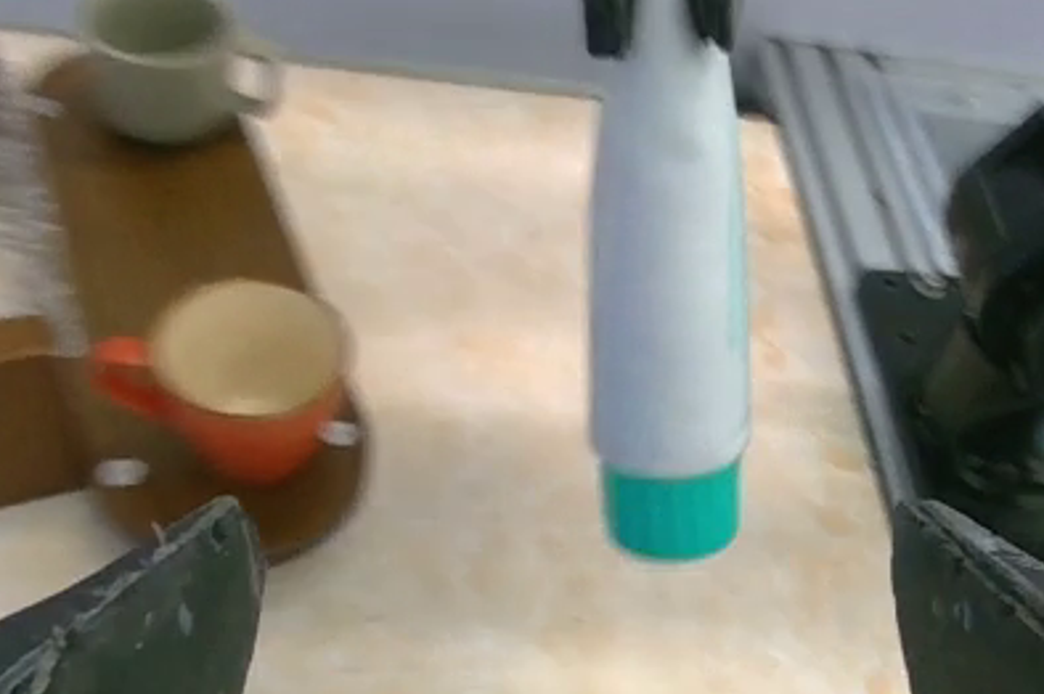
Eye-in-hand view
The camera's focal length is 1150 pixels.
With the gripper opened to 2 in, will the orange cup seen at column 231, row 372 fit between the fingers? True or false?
false

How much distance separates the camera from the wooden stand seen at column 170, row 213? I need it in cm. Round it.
50 cm

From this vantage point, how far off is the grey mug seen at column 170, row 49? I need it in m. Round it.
0.52 m

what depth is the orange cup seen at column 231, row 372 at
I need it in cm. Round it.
37 cm

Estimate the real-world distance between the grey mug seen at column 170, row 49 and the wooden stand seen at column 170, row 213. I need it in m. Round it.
0.08 m

